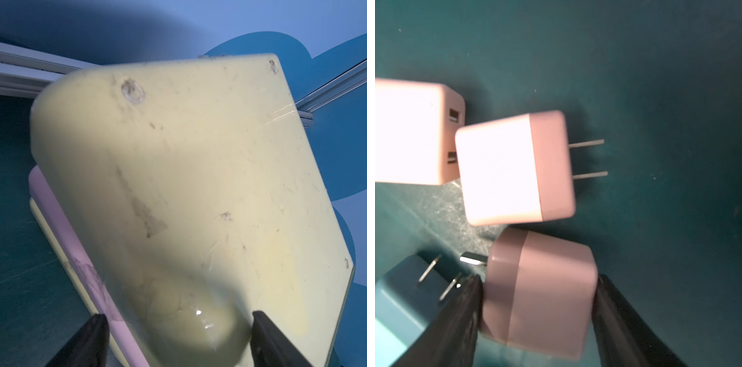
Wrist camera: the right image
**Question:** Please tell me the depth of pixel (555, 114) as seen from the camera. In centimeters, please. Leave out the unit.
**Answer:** 8.0

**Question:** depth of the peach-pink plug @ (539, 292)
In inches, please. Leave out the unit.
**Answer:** 3.3

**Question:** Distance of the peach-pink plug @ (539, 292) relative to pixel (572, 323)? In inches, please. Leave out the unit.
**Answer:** 0.7

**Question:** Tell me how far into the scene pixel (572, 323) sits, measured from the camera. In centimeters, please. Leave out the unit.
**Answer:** 8.6

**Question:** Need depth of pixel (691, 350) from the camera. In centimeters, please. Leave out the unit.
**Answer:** 12.2

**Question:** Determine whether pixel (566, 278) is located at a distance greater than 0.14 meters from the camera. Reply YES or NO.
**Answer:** NO.

